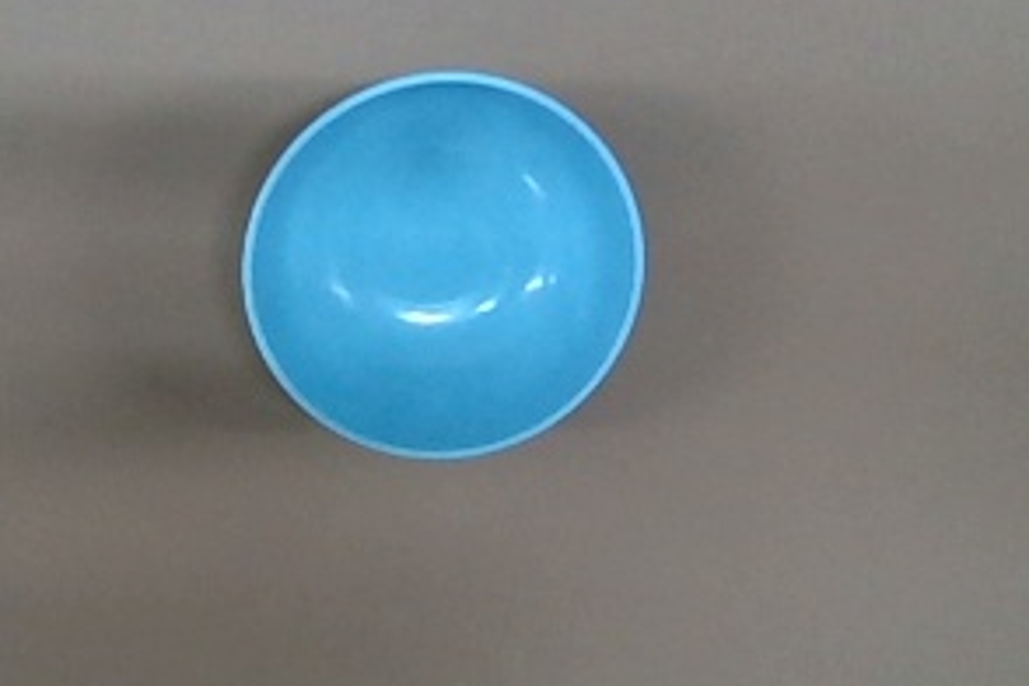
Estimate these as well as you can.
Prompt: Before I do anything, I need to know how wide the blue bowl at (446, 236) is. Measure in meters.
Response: 0.14 meters

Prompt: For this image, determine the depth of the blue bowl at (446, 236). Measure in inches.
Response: 19 inches

